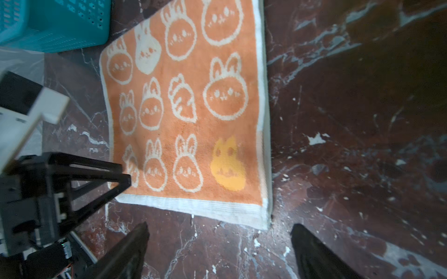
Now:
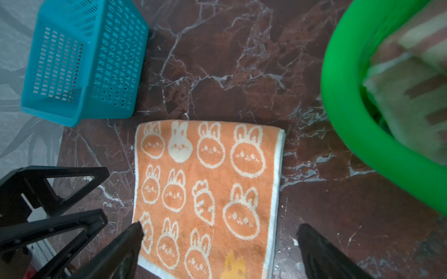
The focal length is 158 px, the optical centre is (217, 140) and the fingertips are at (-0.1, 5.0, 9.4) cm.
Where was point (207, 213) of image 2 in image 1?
[187, 108]
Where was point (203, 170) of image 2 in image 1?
[176, 65]
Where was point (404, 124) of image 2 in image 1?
out of view
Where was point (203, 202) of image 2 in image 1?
[181, 98]
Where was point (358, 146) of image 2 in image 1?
out of view
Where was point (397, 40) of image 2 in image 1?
out of view
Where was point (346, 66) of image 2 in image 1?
out of view
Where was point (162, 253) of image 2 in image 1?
[150, 177]
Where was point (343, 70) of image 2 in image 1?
out of view
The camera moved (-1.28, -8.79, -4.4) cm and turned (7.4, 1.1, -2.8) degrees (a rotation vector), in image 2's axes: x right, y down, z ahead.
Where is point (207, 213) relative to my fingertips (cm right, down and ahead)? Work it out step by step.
Match in image 1: (187, 108)
Lens distortion: small, but non-square pixels can throw off triangulation
Depth: about 22.7 cm
Right of the camera: about -1.5 cm
Down from the camera: about 9.8 cm
From the fingertips = (right, down, depth) - fingertips = (-1.5, 9.8, 22.7) - (-0.1, 5.0, 9.4) = (-1.4, 4.8, 13.3) cm
Between the fingers? no
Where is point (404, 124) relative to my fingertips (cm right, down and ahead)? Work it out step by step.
Match in image 1: out of view, so can't triangulate
Depth: about 11.5 cm
Right of the camera = (x - centre x) * depth / focal length = (404 - 217) * 11.5 / 158 = 13.6 cm
Down from the camera = (y - centre y) * depth / focal length = (124 - 140) * 11.5 / 158 = -1.2 cm
From the fingertips = (right, down, depth) - fingertips = (13.6, -1.2, 11.5) - (-0.1, 5.0, 9.4) = (13.7, -6.2, 2.1) cm
Between the fingers? no
